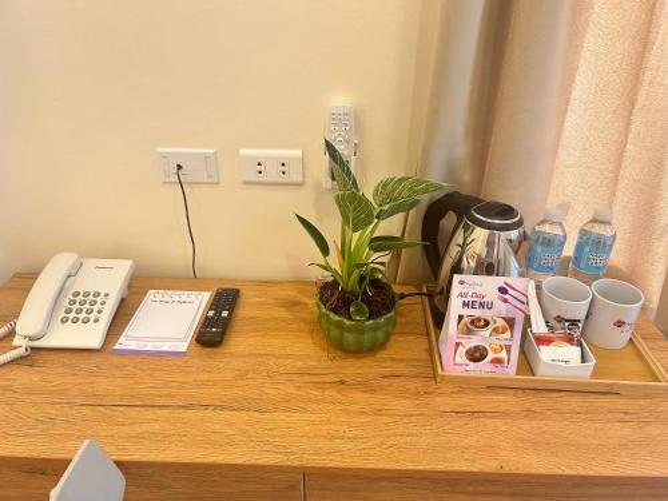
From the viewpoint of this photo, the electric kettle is 1.069 meters away.
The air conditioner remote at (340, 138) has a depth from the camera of 1.173 meters.
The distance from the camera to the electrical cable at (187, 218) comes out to 1.280 meters.
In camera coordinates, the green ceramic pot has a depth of 1.077 meters.
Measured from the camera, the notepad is 1.182 meters away.
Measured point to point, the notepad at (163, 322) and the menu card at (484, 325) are 0.557 meters apart.
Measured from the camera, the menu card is 1.040 meters away.
